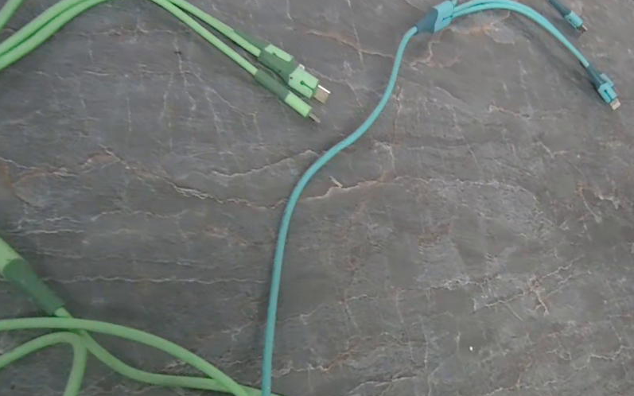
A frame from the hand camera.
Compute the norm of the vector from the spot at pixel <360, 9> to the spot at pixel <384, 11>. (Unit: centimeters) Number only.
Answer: 1.7
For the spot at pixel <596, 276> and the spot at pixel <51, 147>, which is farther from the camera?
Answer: spot at pixel <596, 276>
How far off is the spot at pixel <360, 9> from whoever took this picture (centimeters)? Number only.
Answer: 34.6
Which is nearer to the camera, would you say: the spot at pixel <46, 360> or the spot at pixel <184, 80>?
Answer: spot at pixel <46, 360>
